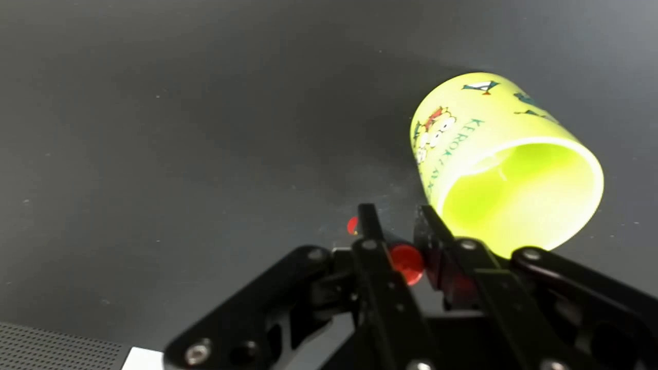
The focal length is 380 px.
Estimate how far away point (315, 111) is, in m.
0.280
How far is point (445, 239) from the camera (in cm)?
13.6
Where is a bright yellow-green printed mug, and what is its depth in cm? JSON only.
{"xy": [473, 121], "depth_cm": 21.4}
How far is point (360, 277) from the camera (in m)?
0.107
